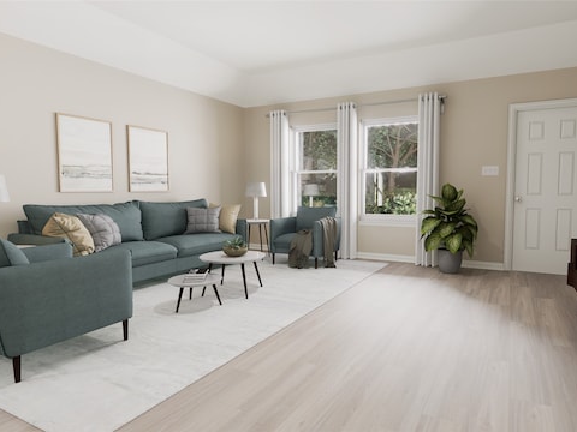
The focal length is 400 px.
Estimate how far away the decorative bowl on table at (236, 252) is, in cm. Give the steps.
Endpoints: (222, 250), (247, 250)
Actual span ≈ 27.0 cm
Span in pixels = 247 - 222 = 25 px
Distance = focal length * actual span / span in pixels = 400 * 27.0 / 25 = 432.0 cm
